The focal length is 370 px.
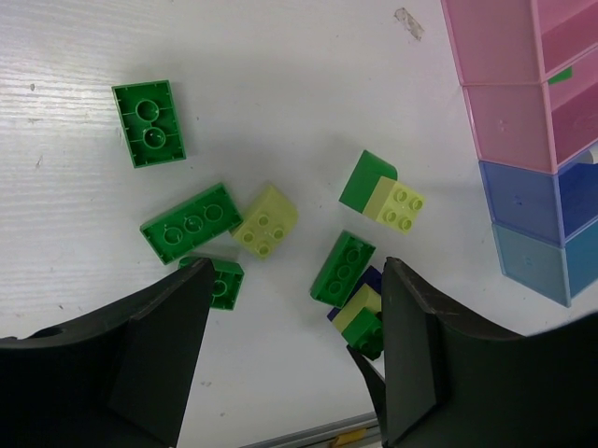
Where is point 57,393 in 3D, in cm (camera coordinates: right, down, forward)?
(-4.3, 3.0, 6.5)

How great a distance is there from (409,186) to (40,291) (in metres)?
0.296

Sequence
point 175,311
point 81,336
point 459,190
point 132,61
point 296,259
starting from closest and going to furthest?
point 81,336
point 175,311
point 132,61
point 296,259
point 459,190

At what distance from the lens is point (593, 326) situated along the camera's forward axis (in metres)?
0.036

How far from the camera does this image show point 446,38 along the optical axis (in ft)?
0.970

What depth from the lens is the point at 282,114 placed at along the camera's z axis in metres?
0.266

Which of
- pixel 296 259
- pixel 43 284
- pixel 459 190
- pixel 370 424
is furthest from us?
pixel 370 424

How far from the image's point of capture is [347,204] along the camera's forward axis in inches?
11.56

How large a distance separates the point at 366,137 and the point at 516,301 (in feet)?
0.983

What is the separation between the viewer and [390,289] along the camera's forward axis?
0.132m

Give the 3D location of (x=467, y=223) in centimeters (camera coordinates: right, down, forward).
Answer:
(17.0, -0.4, 36.8)

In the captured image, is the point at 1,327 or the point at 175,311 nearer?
the point at 175,311

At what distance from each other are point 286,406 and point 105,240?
0.232 m

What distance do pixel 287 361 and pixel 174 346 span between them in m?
0.236

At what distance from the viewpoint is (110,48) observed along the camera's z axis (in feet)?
0.710

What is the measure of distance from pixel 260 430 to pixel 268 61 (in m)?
0.329

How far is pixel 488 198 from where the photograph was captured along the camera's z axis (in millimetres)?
366

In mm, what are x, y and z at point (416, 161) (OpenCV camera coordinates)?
(103, -58, 322)

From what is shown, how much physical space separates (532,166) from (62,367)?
33.6 centimetres

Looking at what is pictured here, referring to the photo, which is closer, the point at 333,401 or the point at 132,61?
the point at 132,61

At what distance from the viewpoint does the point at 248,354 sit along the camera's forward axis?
0.321 meters

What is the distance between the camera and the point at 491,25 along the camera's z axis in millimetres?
259

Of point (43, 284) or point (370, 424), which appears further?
point (370, 424)
